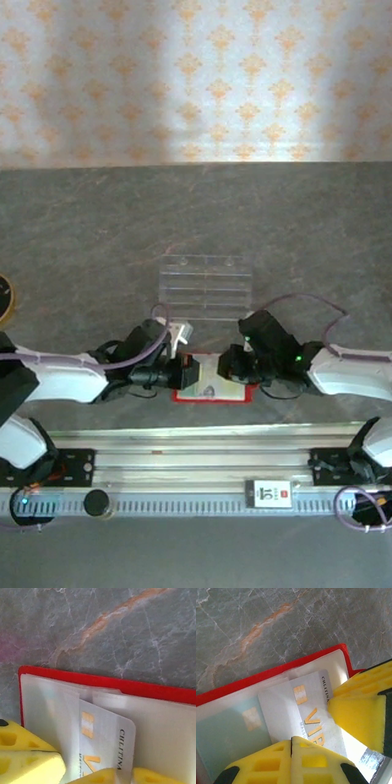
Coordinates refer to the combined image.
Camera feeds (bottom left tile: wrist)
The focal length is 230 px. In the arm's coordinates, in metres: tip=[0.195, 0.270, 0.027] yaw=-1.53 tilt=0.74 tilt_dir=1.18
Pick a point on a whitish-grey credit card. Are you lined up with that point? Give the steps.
Whitish-grey credit card: at (102, 731)
Going straight down, the gripper lands at: (126, 778)
Gap right in the picture ≈ -0.014 m
Gap up in the picture ≈ 0.017 m
Picture right, in the arm's axes = (cos(yaw), sin(yaw)) = (cos(-1.53), sin(-1.53)) = (0.041, -0.999)
Picture up, in the arm's axes = (-sin(yaw), cos(yaw)) = (0.999, 0.041)
Move = gap right × picture right + gap up × picture up = -0.014 × (0.041, -0.999) + 0.017 × (0.999, 0.041) = (0.016, 0.015) m
New position = tip + move = (0.195, 0.270) + (0.016, 0.015) = (0.211, 0.285) m
Length of the move = √(0.016² + 0.015²) = 0.022 m
Lined up (within 0.02 m)? 0.022 ≥ 0.02, so no
